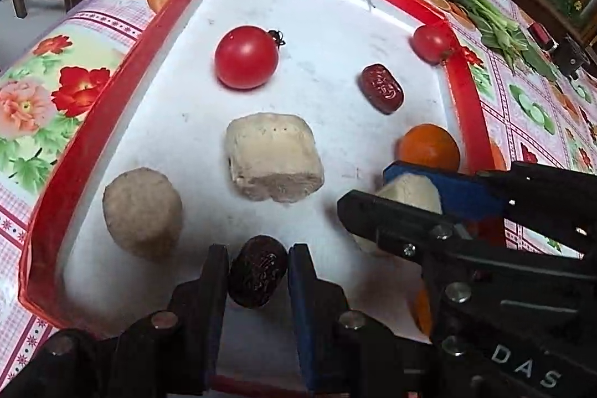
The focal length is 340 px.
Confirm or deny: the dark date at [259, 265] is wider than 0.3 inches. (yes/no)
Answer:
yes
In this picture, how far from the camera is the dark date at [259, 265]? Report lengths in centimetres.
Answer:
11.3 centimetres
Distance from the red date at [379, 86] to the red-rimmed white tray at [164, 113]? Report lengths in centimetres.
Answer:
12.3 centimetres
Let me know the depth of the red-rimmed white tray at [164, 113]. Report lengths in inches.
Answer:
6.2 inches
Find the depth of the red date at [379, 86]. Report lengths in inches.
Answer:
7.4 inches
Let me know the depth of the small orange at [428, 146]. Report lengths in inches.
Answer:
6.3 inches
